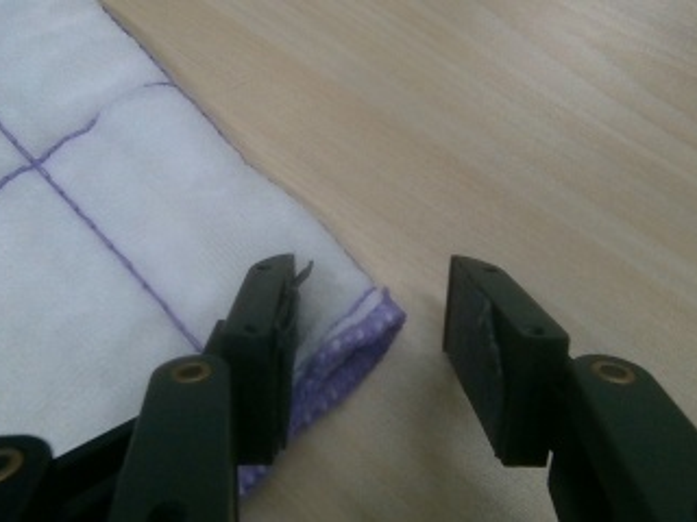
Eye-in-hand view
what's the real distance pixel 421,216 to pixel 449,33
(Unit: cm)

~6.7 cm

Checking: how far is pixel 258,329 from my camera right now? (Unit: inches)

The depth is 2.9 in.

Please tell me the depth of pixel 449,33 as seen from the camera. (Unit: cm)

Maybe 15.4 cm.

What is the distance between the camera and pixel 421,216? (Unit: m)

Close to 0.129 m.

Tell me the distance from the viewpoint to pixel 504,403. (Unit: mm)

71 mm.

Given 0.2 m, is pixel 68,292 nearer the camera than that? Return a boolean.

True

